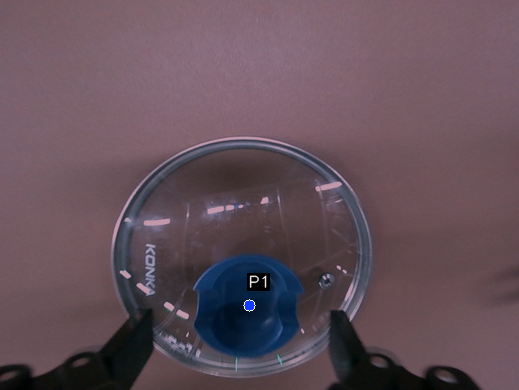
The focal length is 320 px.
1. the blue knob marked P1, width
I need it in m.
0.059
